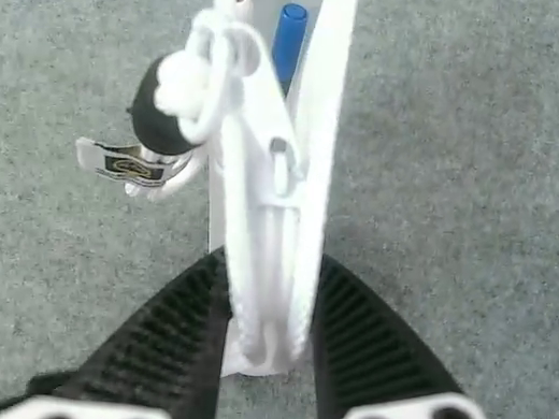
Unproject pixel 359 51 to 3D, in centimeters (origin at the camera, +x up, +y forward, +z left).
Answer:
(10.4, 31.5, -5.2)

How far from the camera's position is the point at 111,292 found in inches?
11.70

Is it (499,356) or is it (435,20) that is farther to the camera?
(435,20)

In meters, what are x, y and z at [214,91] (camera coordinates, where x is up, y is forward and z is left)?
(0.026, 0.108, 0.014)

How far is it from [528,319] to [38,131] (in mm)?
320

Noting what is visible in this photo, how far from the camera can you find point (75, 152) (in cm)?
31.4

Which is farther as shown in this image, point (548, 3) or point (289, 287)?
point (548, 3)

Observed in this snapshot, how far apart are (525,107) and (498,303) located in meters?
0.123

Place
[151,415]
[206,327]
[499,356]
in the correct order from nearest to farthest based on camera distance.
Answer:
[151,415] → [206,327] → [499,356]

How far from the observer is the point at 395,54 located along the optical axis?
0.313 metres

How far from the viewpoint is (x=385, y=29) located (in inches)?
12.45

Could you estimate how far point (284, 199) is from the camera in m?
0.121

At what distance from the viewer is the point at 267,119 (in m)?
0.117

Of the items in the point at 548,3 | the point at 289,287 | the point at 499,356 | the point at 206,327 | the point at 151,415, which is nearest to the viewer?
the point at 151,415

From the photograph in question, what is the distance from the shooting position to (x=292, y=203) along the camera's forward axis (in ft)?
0.398

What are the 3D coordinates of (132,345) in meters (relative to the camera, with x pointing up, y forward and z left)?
(-0.026, 0.096, 0.028)

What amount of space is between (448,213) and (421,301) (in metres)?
0.055

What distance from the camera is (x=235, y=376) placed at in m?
0.284

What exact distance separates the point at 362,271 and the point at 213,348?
200mm

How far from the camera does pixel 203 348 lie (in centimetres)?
9.7

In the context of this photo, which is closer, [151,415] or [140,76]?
[151,415]

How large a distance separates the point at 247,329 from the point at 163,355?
0.026 m

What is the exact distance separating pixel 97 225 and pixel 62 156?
0.051 meters
